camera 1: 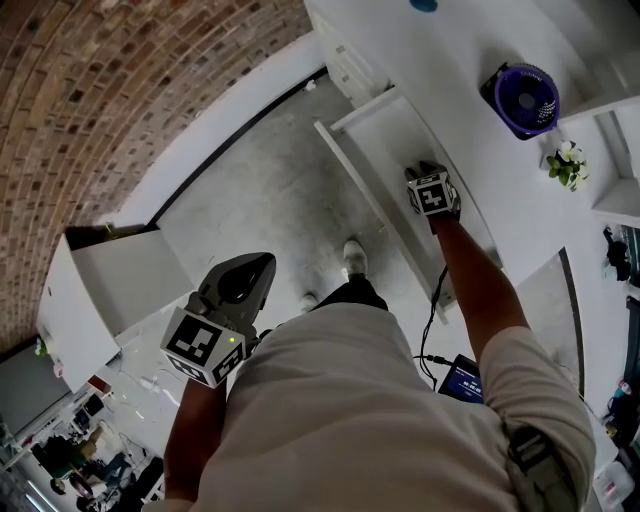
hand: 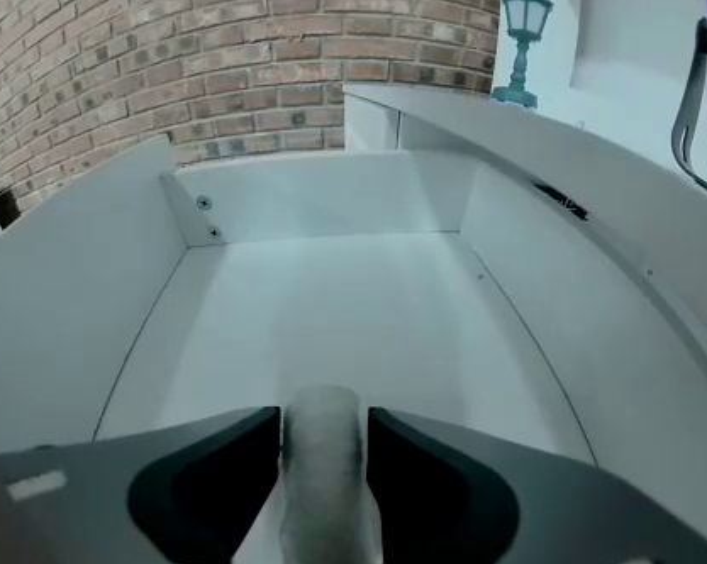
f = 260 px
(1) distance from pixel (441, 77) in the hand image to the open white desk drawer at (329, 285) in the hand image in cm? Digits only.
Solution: 73.5
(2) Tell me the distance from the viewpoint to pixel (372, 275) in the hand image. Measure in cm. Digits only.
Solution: 20.7
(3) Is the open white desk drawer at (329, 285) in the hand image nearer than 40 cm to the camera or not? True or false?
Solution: True.
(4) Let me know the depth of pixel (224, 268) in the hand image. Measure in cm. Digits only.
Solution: 20.8
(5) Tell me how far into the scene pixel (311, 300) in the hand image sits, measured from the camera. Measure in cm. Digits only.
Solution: 18.4
